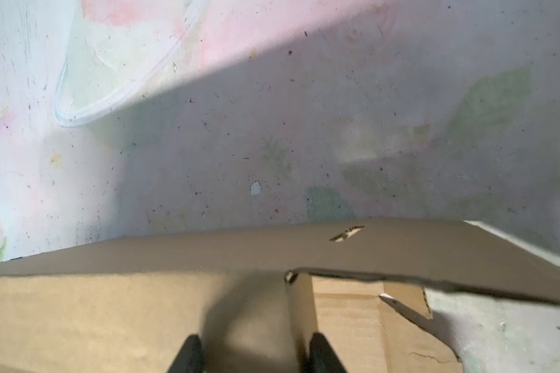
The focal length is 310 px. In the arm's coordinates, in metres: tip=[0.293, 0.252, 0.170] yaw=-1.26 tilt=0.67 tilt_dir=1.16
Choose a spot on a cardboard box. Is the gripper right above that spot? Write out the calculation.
Cardboard box: pixel (79, 319)
Going straight down, the gripper lands at: (247, 350)
Offset right in the picture ≈ -0.070 m
Offset up in the picture ≈ -0.004 m
Picture right, in the arm's axes = (cos(yaw), sin(yaw)) = (cos(-1.26), sin(-1.26)) = (0.306, -0.952)
Picture up, in the arm's axes = (-sin(yaw), cos(yaw)) = (0.952, 0.306)
Move = offset right · picture right + offset up · picture up = -0.070 · (0.306, -0.952) + (-0.004) · (0.952, 0.306) = (-0.025, 0.065) m
Target = tip + move = (0.293, 0.252) + (-0.025, 0.065) = (0.268, 0.317) m
Distance to move = √((-0.025)² + 0.065²) = 0.070 m
Lined up (within 0.02 m)? 0.070 ≥ 0.02, so no
